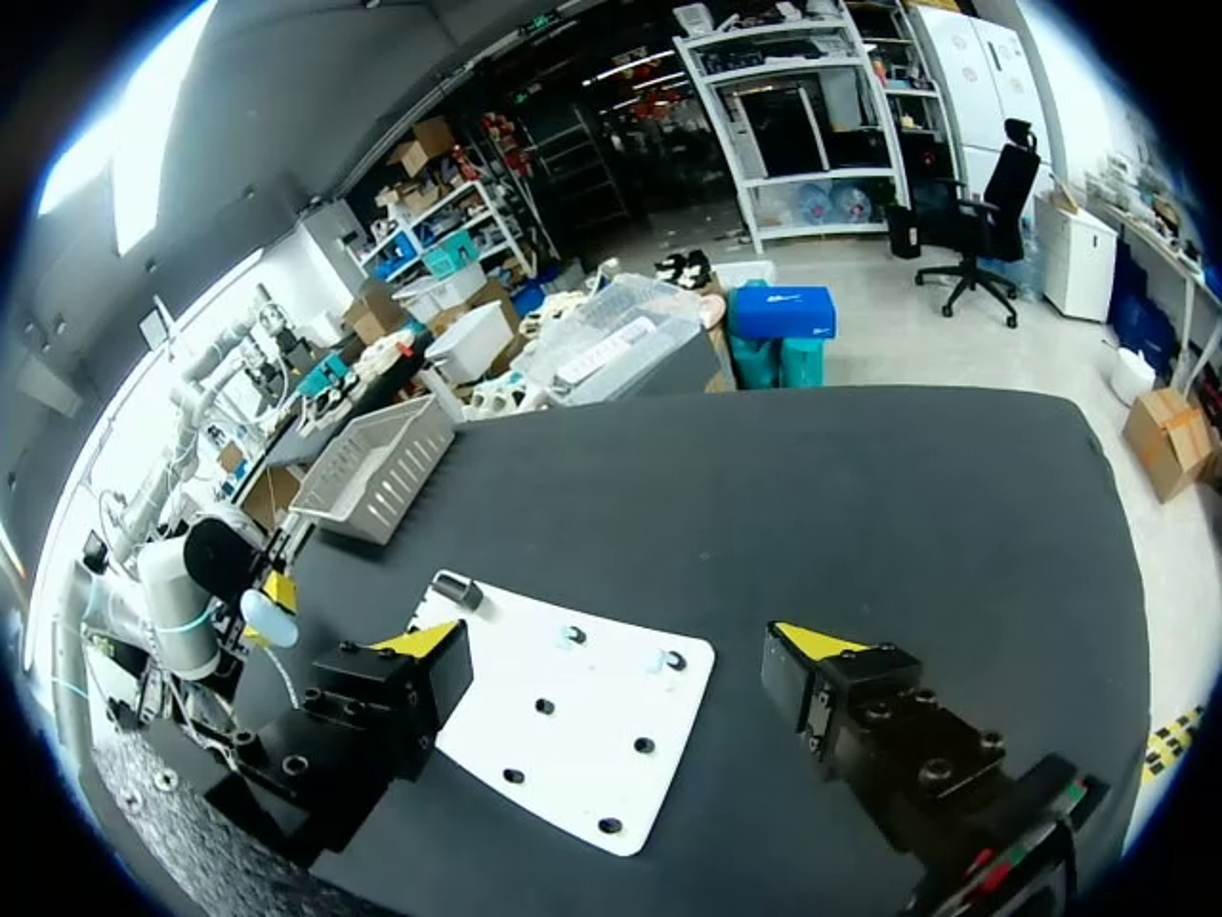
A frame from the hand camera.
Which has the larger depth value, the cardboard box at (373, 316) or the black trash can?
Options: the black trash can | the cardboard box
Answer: the cardboard box
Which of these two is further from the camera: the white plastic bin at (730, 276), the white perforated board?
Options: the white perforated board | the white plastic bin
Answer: the white plastic bin
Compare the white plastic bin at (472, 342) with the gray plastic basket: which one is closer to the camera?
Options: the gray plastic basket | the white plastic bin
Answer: the gray plastic basket
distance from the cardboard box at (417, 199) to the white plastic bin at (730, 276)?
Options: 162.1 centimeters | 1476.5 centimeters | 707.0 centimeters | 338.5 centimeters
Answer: 338.5 centimeters
